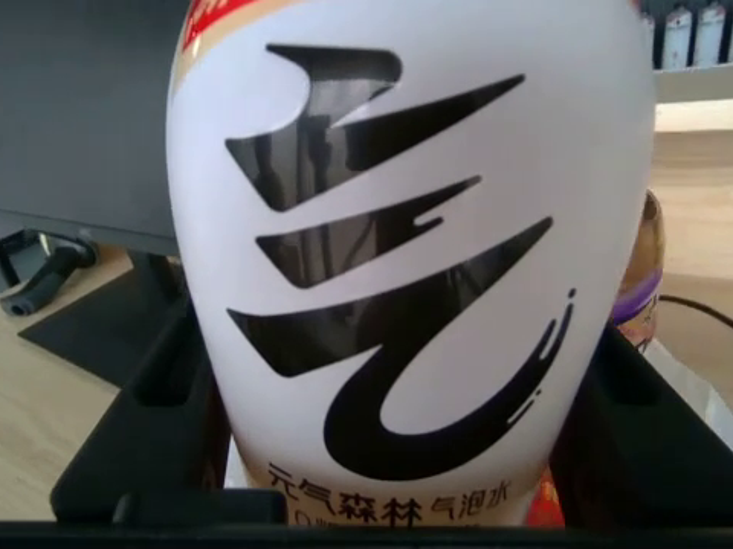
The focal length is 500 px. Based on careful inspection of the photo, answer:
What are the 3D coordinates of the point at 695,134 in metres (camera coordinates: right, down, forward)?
(0.261, -0.111, 0.408)

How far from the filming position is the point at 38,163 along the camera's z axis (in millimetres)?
500

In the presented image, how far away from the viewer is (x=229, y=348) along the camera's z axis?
71 mm

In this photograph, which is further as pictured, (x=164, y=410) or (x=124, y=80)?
(x=124, y=80)

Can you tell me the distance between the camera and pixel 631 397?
0.085 meters

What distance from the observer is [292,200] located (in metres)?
0.057

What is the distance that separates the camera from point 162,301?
531mm

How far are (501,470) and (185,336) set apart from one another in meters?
0.059

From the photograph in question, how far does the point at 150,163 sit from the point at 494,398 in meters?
0.392

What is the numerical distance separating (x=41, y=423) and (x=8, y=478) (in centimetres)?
5.7

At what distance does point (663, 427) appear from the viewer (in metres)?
0.076

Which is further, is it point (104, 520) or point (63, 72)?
point (63, 72)

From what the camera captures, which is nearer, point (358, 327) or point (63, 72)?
point (358, 327)

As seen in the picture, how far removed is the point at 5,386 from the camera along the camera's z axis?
0.459m

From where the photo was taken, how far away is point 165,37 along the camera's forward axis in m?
0.354

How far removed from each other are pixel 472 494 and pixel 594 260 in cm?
4.1

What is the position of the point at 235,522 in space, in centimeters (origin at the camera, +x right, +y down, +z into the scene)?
(-1.6, 3.0, 6.0)

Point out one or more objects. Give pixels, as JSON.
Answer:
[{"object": "purple-labelled bottle", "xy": [639, 260]}]
